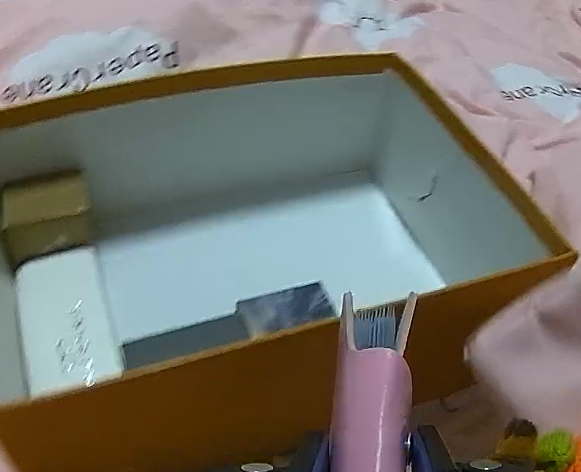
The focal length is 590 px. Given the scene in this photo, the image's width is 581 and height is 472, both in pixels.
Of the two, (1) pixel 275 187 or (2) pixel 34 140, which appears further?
(1) pixel 275 187

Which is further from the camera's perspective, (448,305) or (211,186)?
(211,186)

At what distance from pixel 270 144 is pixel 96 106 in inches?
5.26

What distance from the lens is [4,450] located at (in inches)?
8.25

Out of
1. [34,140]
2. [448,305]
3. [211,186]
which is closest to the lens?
[448,305]

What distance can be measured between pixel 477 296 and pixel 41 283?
25.2 cm

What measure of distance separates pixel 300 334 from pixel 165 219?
22.3 cm

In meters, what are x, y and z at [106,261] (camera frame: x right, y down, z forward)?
(-0.127, 0.015, 0.394)

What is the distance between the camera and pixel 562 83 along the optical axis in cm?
63.1

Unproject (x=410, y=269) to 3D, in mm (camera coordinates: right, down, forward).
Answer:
(86, 24, 419)

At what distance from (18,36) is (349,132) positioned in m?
0.349

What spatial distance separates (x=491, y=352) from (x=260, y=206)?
230 mm

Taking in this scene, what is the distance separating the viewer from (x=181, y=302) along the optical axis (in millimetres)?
377

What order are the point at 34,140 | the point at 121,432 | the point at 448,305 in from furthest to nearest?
the point at 34,140
the point at 448,305
the point at 121,432

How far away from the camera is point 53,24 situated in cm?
53.3

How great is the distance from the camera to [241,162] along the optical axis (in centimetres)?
43.3

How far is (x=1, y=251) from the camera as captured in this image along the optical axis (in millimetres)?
337

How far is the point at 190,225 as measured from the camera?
425mm

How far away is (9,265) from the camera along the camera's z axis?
0.352 meters

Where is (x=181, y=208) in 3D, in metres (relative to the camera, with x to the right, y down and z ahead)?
(-0.081, -0.021, 0.435)

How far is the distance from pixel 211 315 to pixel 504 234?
187 mm

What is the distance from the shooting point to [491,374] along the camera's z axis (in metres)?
0.260

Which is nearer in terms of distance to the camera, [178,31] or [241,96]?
[241,96]
